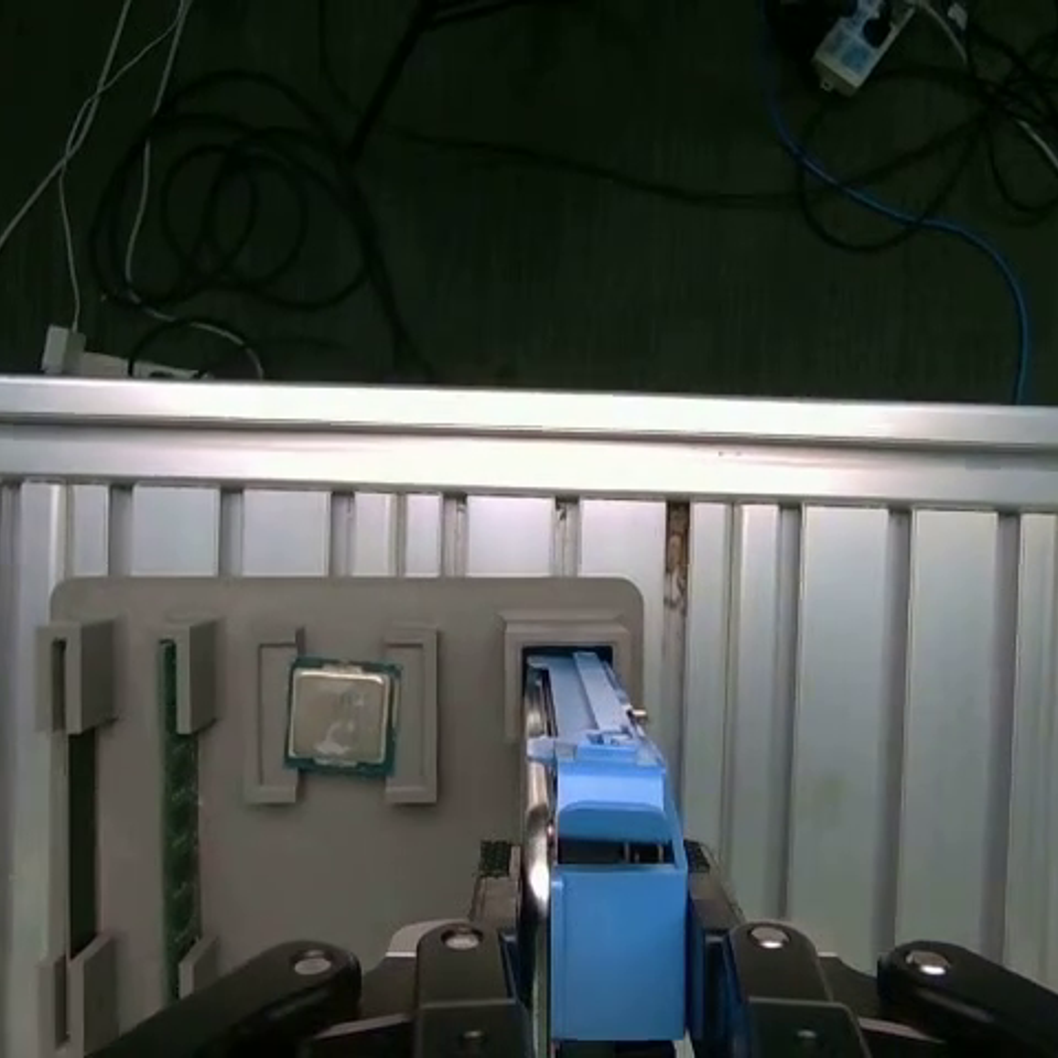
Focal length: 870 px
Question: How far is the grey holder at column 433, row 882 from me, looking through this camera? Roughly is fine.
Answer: 12in

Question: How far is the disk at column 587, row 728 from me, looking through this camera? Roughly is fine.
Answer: 7in

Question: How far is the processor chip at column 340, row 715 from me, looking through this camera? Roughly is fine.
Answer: 11in

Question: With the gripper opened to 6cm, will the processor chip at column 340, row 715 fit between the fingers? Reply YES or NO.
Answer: YES

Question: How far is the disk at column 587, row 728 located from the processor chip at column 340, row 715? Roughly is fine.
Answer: 6in

